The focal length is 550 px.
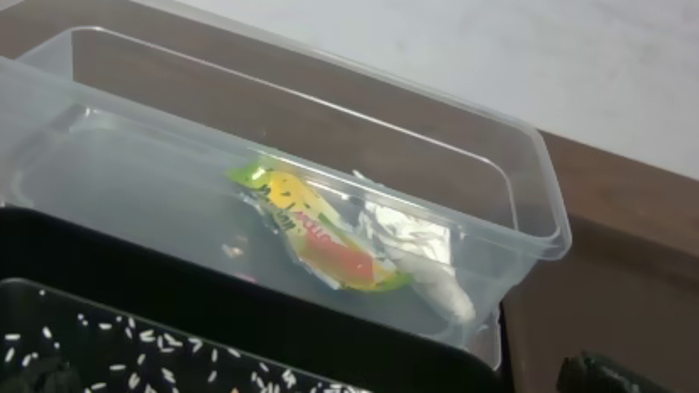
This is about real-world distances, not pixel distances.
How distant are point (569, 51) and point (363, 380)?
17.25 inches

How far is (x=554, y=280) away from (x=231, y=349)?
0.808 feet

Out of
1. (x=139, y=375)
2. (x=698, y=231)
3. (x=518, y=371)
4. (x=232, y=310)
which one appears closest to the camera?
(x=139, y=375)

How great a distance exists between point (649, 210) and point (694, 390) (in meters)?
0.23

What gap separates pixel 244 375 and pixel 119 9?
24.7 cm

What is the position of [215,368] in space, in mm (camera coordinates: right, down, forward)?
(-66, 85, 268)

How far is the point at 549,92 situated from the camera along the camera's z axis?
1.970 feet

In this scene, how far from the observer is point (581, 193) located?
0.53 meters

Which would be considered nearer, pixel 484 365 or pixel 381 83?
pixel 484 365

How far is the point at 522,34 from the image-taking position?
570 millimetres

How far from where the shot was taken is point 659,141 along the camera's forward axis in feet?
2.03

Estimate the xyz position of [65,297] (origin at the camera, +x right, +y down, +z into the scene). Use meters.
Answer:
(-0.146, 0.052, 0.273)

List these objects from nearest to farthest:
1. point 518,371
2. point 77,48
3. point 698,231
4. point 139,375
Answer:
point 139,375 < point 518,371 < point 77,48 < point 698,231

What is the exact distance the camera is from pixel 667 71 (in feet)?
1.90

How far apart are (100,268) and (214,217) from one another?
0.201ft

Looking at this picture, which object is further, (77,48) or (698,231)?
(698,231)

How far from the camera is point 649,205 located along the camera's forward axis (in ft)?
1.82

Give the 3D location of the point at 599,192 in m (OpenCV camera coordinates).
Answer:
(0.243, -0.004, 0.548)

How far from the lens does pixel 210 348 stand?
27.6cm

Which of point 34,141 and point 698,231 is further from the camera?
point 698,231

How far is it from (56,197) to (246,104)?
0.458 ft

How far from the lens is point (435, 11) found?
0.56m

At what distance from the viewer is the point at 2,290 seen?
265 mm
